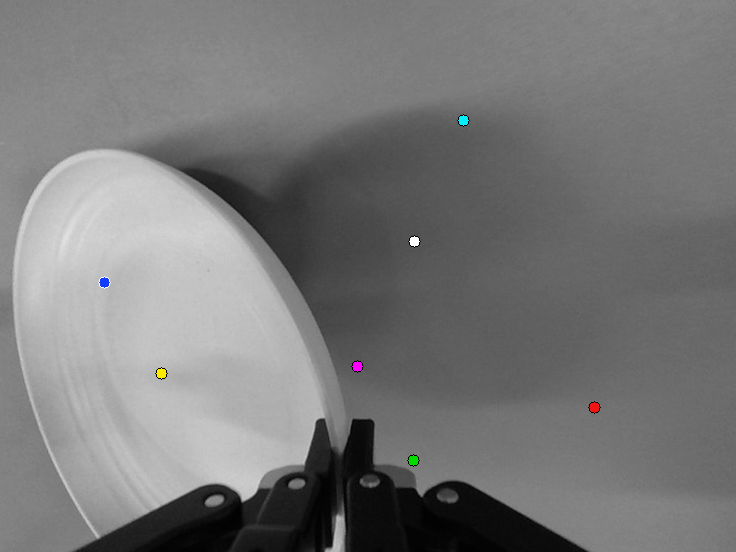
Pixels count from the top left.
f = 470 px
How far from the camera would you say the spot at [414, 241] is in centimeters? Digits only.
28.5

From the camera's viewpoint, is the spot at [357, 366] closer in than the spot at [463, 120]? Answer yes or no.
No.

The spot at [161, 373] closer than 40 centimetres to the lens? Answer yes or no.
Yes.

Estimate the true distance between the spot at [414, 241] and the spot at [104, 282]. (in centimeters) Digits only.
16.6

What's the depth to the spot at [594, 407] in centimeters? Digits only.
30.1

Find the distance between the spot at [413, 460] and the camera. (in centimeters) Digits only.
35.8

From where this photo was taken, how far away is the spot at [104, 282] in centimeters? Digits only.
21.9

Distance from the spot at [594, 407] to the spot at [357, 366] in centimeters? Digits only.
16.0

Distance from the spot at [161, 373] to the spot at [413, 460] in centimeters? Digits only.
21.2

